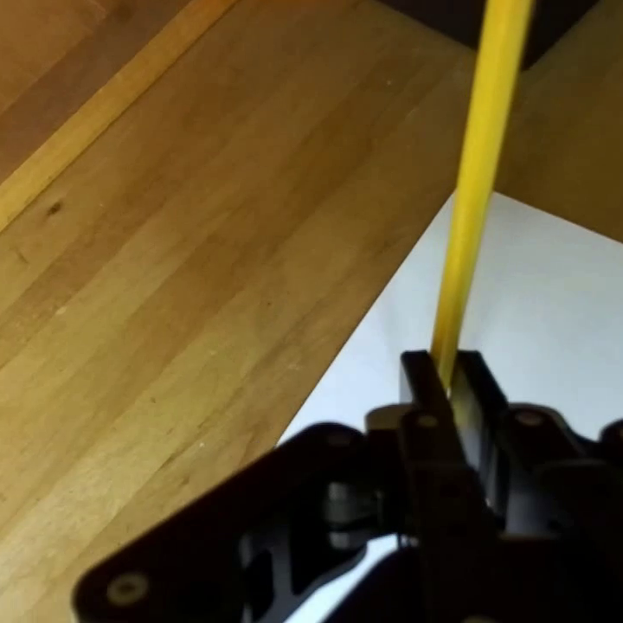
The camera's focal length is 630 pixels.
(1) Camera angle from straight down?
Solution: 30 deg
